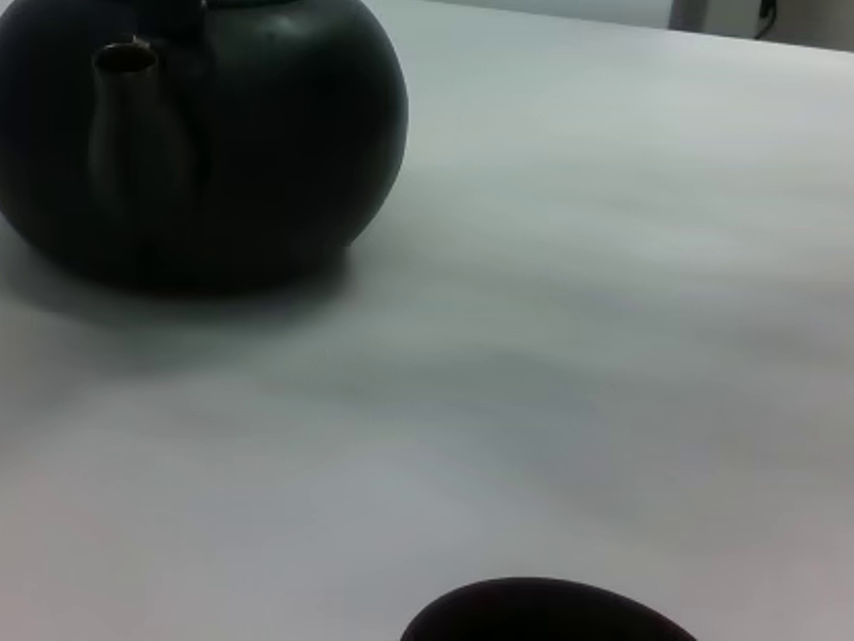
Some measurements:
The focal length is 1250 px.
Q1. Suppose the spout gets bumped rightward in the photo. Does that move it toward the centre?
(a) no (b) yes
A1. b

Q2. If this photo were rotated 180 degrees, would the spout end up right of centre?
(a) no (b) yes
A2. b

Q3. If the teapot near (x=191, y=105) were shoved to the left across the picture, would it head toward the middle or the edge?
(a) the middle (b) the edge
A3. b

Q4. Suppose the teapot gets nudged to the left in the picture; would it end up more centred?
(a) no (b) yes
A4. a

